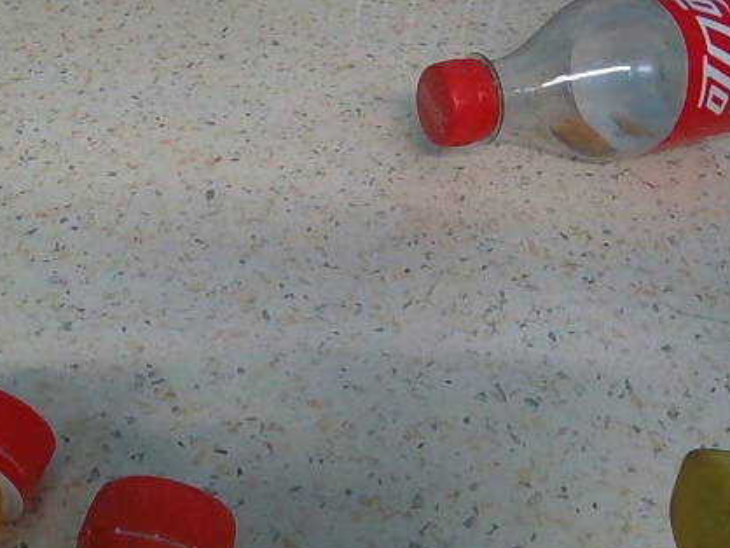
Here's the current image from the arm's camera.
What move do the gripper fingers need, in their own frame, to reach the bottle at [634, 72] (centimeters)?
Right by 10.4 centimetres, then up by 1.7 centimetres, then forward by 16.9 centimetres.
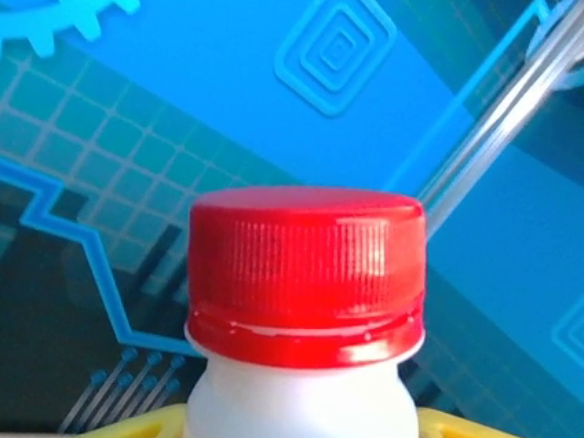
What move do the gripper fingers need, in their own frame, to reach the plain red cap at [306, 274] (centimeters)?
Right by 0.1 centimetres, then up by 3.9 centimetres, then back by 1.1 centimetres.
